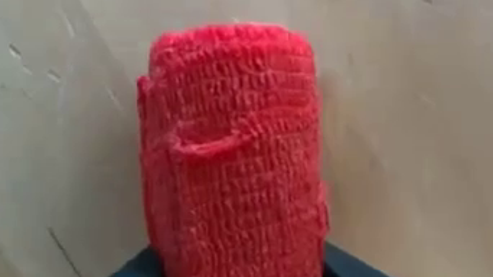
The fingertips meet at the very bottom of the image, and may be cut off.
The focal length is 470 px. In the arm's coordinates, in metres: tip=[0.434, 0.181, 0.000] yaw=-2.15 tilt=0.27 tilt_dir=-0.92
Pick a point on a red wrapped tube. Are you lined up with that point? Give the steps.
Red wrapped tube: at (235, 201)
Where the gripper would land: (251, 266)
Gap right in the image ≈ -0.008 m
Gap up in the image ≈ 0.019 m
Image right, in the arm's axes = (cos(yaw), sin(yaw)) = (cos(-2.15), sin(-2.15)) = (-0.547, -0.837)
Image up, in the arm's axes = (-sin(yaw), cos(yaw)) = (0.837, -0.547)
Move = gap right × image right + gap up × image up = -0.008 × (-0.547, -0.837) + 0.019 × (0.837, -0.547) = (0.020, -0.004) m
Target = tip + move = (0.434, 0.181) + (0.020, -0.004) = (0.454, 0.177) m
Length of the move = √(0.020² + (-0.004)²) = 0.02040 m
Lined up (within 0.02 m)? 0.02040 ≥ 0.02, so no
